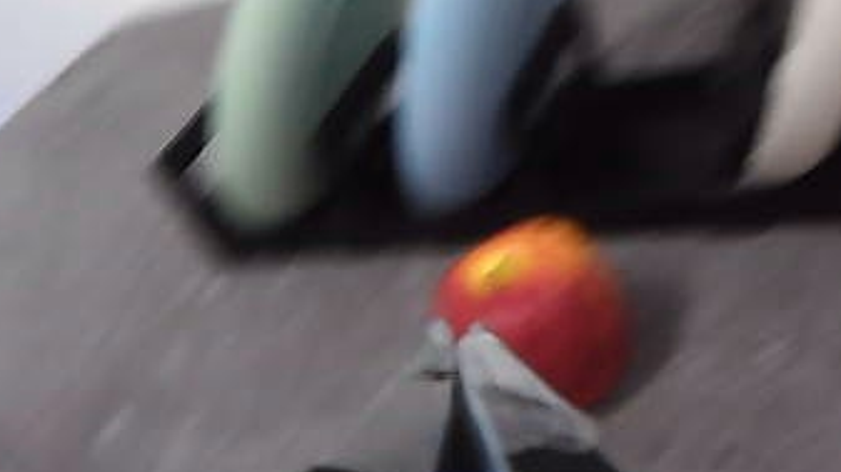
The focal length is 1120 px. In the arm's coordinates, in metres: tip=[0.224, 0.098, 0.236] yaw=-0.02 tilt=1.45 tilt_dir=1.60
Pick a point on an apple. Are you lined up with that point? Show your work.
Apple: at (535, 305)
Where the gripper would land if it went straight down: below the picture
Gap right in the picture ≈ -0.032 m
Gap up in the picture ≈ 0.226 m
Picture right, in the arm's axes = (cos(yaw), sin(yaw)) = (cos(-0.02), sin(-0.02)) = (1.000, -0.020)
Picture up, in the arm's axes = (-sin(yaw), cos(yaw)) = (0.020, 1.000)
Move = gap right × picture right + gap up × picture up = -0.032 × (1.000, -0.020) + 0.226 × (0.020, 1.000) = (-0.027, 0.227) m
New position = tip + move = (0.224, 0.098) + (-0.027, 0.227) = (0.197, 0.325) m
Distance to move = √((-0.027)² + 0.227²) = 0.229 m
Lined up (within 0.02 m)? 0.229 ≥ 0.02, so no
